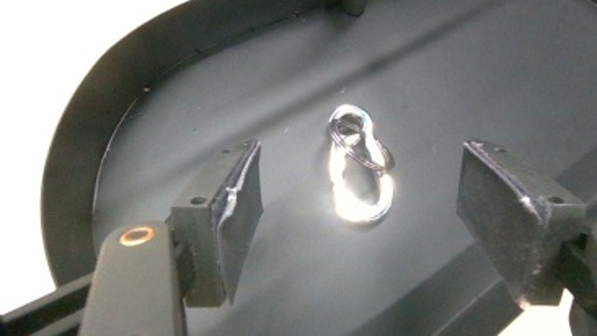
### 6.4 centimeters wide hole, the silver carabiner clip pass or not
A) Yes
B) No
A

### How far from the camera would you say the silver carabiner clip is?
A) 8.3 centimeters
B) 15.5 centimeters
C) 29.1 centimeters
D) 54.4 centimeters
B

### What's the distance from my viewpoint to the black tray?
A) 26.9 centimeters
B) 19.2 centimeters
B

